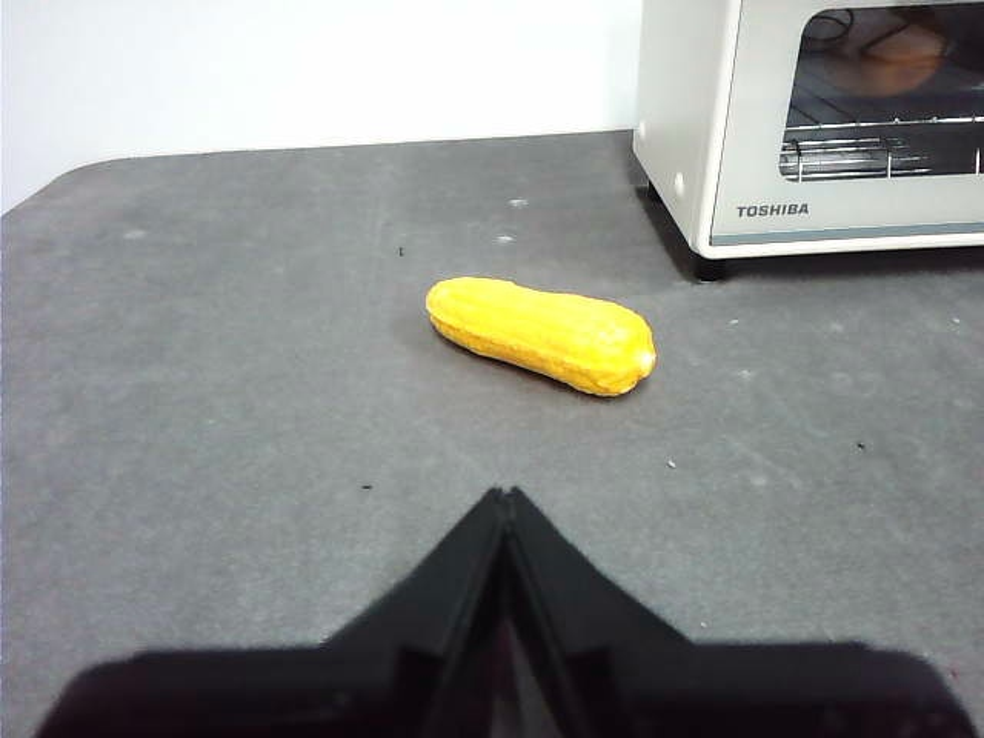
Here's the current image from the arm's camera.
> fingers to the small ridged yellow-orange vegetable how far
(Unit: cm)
21
